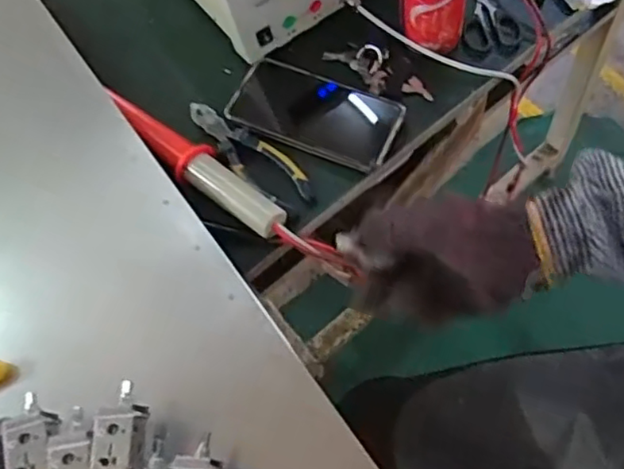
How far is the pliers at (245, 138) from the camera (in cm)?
58.7
